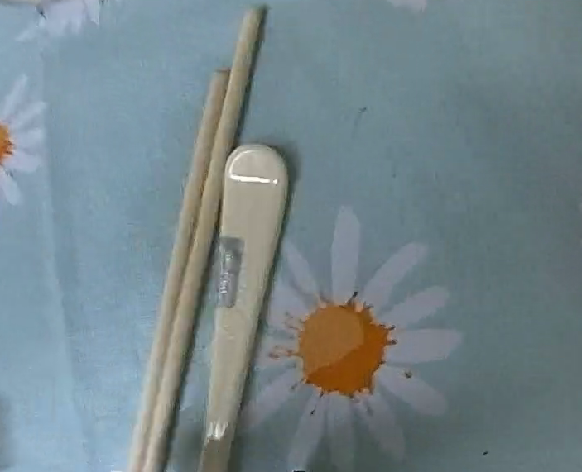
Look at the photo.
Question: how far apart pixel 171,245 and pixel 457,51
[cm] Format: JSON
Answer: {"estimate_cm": 9.9}

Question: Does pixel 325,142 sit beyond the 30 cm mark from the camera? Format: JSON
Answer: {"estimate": false}

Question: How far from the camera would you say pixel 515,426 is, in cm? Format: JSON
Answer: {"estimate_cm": 11.7}

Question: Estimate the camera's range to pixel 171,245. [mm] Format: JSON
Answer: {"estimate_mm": 138}

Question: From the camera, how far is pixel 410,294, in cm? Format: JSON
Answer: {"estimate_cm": 12.7}

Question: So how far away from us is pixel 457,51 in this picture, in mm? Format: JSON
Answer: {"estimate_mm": 134}

